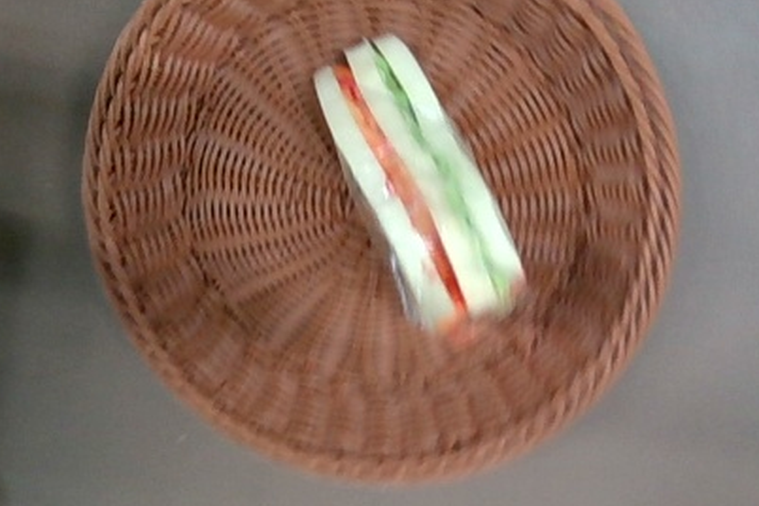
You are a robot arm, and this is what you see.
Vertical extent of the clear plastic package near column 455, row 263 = 12.0 cm.
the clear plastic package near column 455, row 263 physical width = 5.1 cm.
